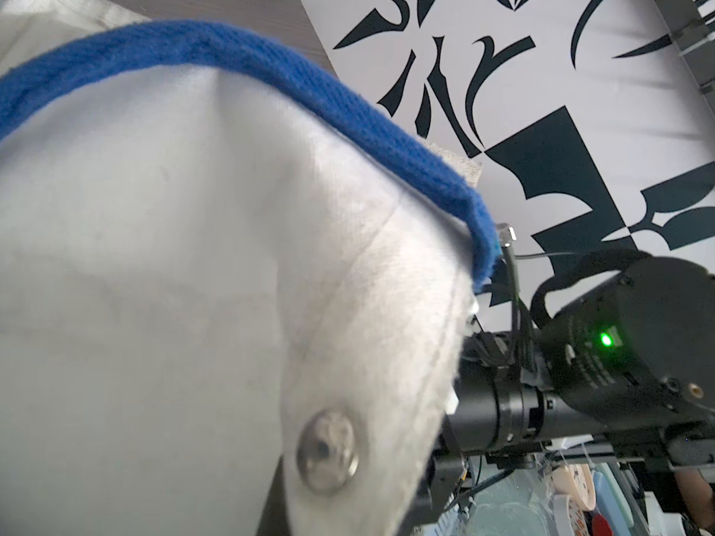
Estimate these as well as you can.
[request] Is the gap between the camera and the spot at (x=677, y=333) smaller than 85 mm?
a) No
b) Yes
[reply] a) No
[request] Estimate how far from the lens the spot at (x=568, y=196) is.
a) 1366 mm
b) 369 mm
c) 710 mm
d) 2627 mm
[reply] c) 710 mm
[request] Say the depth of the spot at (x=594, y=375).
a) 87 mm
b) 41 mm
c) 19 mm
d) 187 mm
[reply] d) 187 mm
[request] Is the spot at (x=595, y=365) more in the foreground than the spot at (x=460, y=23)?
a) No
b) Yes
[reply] b) Yes
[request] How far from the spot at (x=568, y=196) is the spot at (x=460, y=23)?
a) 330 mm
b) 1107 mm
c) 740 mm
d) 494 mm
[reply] a) 330 mm
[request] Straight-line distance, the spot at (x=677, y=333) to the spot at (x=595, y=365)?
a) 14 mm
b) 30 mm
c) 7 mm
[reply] b) 30 mm
